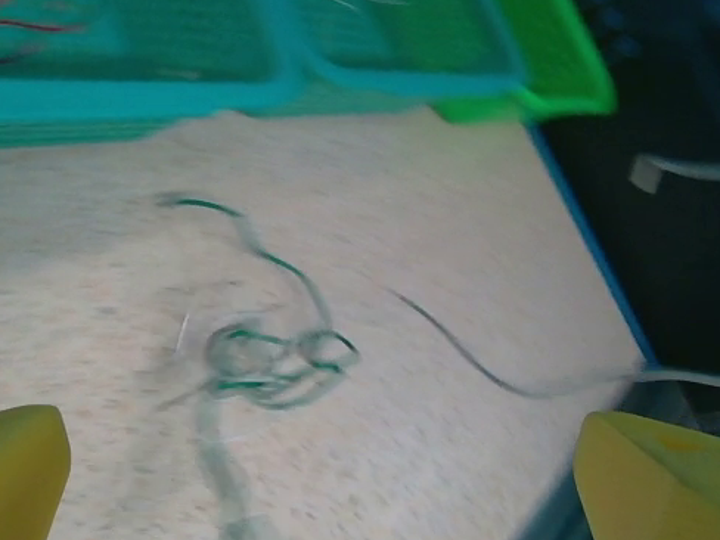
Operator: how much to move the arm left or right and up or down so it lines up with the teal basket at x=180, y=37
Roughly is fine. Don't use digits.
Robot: Eighty-three millimetres left, then twenty millimetres up.
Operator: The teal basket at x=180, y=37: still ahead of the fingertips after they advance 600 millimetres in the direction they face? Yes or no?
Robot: No.
